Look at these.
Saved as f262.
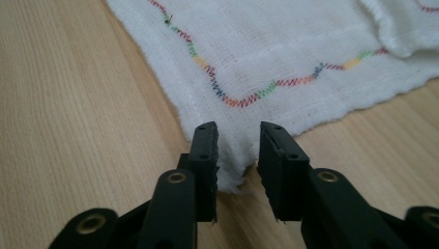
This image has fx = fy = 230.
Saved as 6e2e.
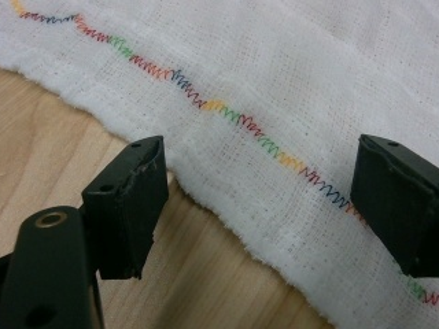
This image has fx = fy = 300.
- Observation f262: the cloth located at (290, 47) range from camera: 143 millimeters
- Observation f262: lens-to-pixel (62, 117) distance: 121 millimeters
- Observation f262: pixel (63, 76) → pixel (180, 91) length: 70 millimeters
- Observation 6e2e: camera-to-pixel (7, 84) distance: 126 millimeters
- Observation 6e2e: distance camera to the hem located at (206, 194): 105 millimeters
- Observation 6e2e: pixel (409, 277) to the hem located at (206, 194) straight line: 72 millimeters
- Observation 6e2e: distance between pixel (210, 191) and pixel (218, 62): 56 millimeters
